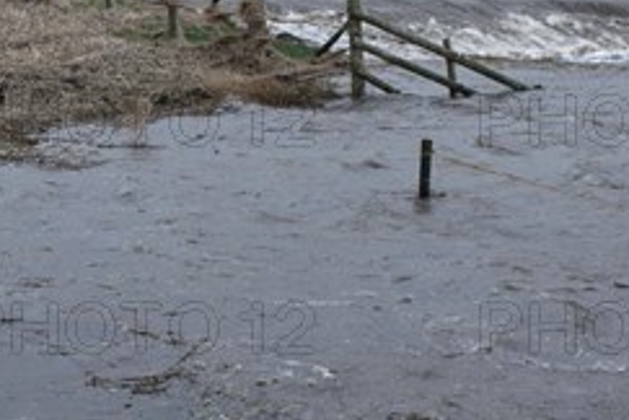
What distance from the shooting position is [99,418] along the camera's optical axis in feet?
30.4

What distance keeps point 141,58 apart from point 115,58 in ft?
1.80

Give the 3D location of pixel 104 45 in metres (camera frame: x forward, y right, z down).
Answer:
(26.68, -3.74, -2.94)

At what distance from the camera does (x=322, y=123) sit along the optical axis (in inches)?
919

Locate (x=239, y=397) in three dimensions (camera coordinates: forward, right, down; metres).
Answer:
(9.81, -0.49, 1.22)

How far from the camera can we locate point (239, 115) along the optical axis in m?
23.6

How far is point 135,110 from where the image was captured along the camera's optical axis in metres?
21.8

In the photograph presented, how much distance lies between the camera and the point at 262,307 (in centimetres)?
1217

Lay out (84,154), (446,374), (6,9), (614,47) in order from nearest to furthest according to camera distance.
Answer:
(446,374)
(84,154)
(6,9)
(614,47)

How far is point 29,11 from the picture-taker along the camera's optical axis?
1181 inches

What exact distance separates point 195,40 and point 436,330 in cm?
1794

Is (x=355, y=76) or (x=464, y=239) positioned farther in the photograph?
(x=355, y=76)

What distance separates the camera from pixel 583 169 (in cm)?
1971

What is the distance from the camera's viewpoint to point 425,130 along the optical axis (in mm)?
22804

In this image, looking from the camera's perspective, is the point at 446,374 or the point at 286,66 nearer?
the point at 446,374

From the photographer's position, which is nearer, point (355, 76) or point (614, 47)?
point (355, 76)

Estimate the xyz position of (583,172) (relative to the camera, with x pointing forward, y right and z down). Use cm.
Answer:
(1948, 343, -48)

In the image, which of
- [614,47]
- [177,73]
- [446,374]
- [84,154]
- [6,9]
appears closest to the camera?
[446,374]

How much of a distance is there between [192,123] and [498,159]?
4.83m

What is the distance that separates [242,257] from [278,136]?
8.05m

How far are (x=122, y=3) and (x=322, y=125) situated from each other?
1244 centimetres

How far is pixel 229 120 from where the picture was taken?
2301 centimetres

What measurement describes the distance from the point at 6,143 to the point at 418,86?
1084cm
